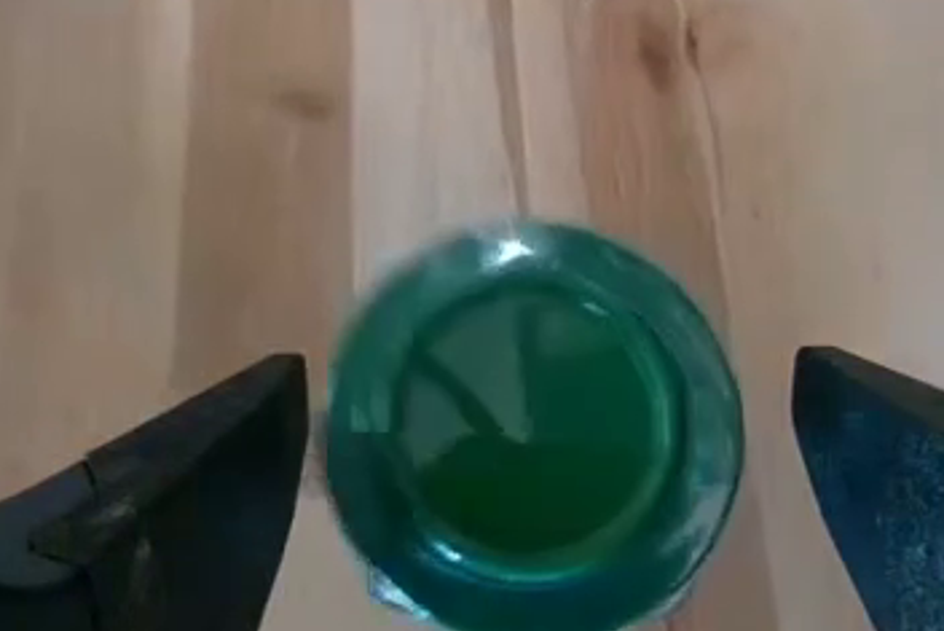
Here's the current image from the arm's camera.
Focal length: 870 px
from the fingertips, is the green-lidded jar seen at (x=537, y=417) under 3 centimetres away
Yes

